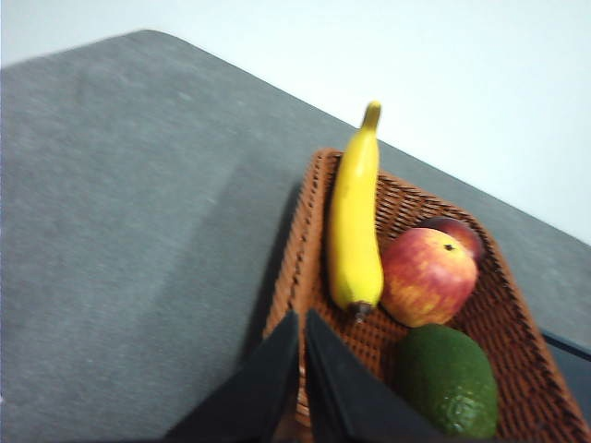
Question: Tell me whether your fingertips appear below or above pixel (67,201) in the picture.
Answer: below

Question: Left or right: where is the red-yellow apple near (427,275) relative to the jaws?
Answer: right

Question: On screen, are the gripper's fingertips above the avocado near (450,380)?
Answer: yes

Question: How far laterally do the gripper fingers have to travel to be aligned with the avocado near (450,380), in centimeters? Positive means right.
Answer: 7.9

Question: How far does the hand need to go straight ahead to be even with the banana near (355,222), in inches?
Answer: 8.1

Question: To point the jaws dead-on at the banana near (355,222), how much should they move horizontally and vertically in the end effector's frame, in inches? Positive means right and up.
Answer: 1.6, -1.8

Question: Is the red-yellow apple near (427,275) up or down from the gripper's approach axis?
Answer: down

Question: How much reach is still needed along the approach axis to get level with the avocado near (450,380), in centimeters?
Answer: 7.9

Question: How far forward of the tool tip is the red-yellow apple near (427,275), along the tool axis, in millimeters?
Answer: 160

